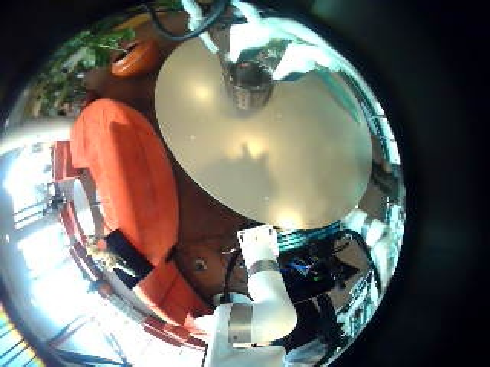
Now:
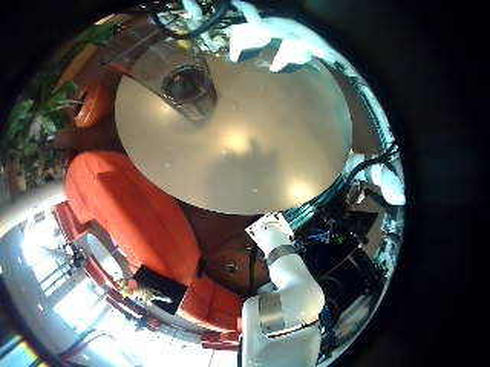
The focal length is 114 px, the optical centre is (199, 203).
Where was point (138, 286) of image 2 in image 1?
[106, 249]
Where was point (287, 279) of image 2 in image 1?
[264, 294]
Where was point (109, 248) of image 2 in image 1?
[90, 201]
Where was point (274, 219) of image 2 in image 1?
[267, 233]
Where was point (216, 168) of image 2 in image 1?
[239, 162]
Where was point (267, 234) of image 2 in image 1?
[255, 245]
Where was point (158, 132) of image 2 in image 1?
[197, 103]
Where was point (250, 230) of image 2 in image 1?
[241, 234]
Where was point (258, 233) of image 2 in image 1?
[247, 240]
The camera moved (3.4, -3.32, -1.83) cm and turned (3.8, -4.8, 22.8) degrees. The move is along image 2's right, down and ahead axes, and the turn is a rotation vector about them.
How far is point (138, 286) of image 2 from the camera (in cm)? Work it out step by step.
Same point in image 1: (106, 249)
Lens distortion: too large to triangulate
Depth ≈ 61.9 cm
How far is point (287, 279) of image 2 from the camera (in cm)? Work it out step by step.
Same point in image 1: (264, 294)
Lens distortion: too large to triangulate
Depth ≈ 17.9 cm
